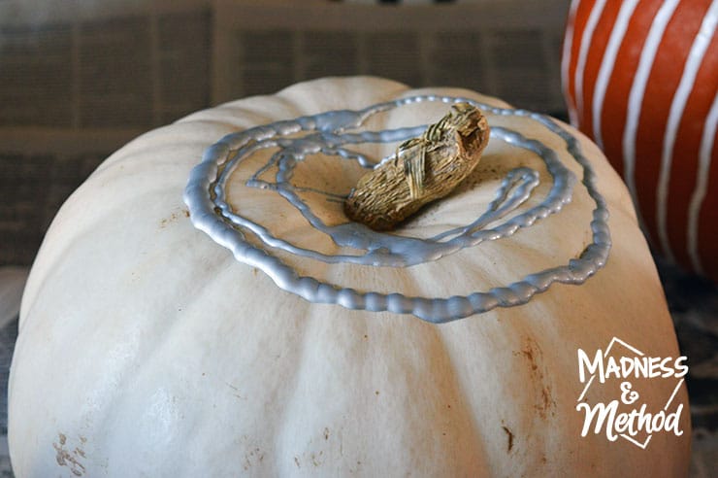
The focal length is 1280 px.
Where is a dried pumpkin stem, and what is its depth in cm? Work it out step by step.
Location: (420, 170)
Edges: (352, 220), (485, 119)
Size in the image = √((485 − 352)² + (220 − 119)²) = 167 px
Actual size ≈ 6.1 cm
Depth = focal length × actual size / size in the image = 1280 × 6.1 / 167 = 46.8 cm
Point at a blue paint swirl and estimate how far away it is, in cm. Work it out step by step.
Location: (388, 244)
Edges: (184, 191), (606, 229)
Size in the image = √((606 − 184)² + (229 − 191)²) = 424 px
Actual size ≈ 15.2 cm
Depth = focal length × actual size / size in the image = 1280 × 15.2 / 424 = 45.9 cm
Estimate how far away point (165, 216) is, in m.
0.460
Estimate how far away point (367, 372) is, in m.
0.414
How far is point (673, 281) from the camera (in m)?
0.665
